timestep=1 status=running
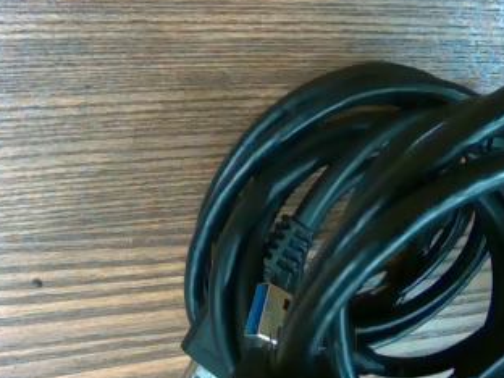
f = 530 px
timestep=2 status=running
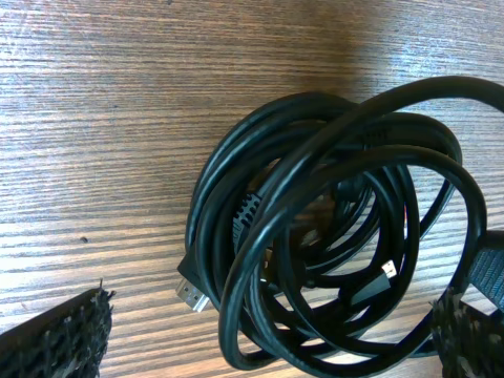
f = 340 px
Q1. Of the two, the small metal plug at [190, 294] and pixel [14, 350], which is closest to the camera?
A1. pixel [14, 350]

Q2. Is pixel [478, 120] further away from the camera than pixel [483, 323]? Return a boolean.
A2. true

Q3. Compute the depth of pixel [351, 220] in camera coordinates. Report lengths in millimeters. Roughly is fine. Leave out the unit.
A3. 167

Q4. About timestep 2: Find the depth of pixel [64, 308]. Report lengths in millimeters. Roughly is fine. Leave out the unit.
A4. 81

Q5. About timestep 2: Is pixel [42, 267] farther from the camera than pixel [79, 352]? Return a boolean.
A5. true

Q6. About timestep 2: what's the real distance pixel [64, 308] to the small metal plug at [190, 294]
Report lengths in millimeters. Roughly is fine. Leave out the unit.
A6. 70

